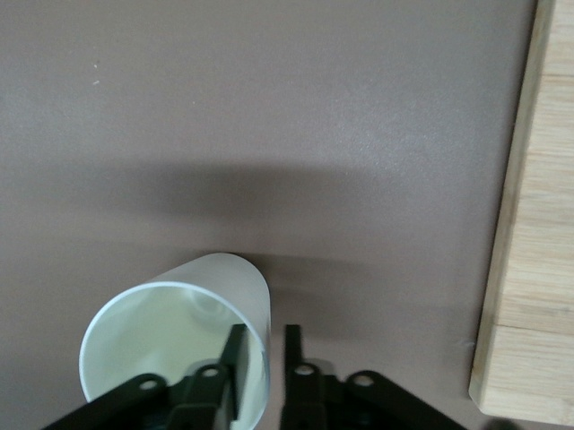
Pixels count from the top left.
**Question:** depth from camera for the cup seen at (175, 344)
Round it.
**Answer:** 19 centimetres

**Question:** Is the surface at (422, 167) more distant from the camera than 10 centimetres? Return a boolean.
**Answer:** true

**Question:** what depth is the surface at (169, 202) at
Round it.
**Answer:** 21 centimetres

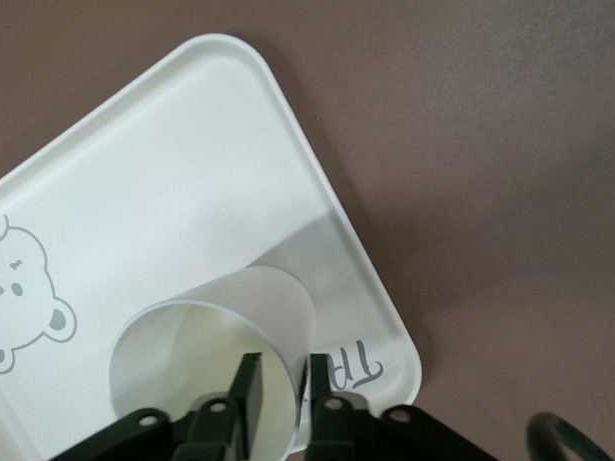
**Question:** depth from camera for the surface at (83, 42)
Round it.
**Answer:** 21 centimetres

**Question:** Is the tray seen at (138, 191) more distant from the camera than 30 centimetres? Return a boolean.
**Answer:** false

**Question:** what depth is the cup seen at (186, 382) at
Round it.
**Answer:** 17 centimetres

